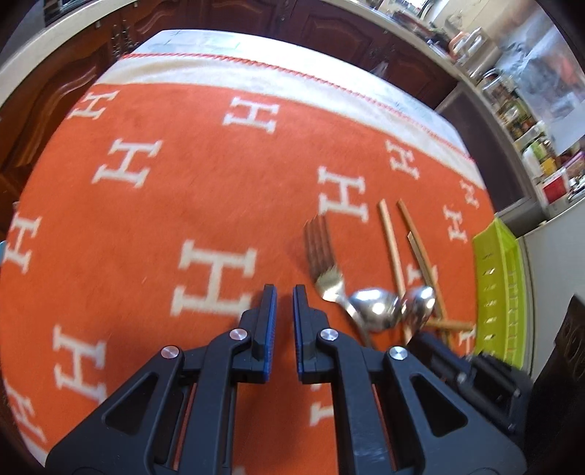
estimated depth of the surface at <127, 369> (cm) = 8.6
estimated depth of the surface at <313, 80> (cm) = 24.2
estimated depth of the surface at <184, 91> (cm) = 17.3
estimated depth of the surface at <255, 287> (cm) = 13.0
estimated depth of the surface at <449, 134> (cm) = 35.5
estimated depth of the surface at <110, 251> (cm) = 10.8
